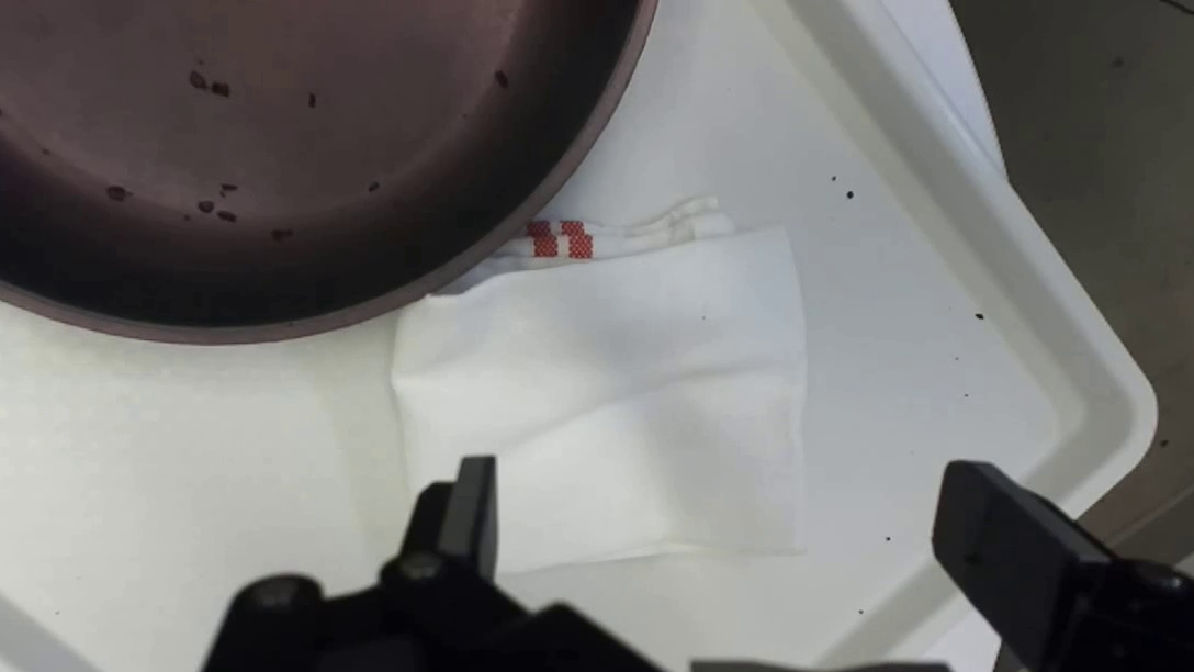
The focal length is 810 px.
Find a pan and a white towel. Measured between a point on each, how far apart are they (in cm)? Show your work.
Pan: pixel (299, 143), depth ≈ 32.4 cm
White towel: pixel (617, 406), depth ≈ 35.4 cm
Gap in the image plane ≈ 16.8 cm
Depth gap = 35.4 - 32.4 = 3.0 cm
Total distance = sqrt(gap in the image plane^2 + depth gap^2) = sqrt(16.8^2 + 3.0^2) = 17.1 cm
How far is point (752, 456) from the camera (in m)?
0.369
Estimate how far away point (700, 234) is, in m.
0.340
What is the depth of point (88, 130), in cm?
31.4
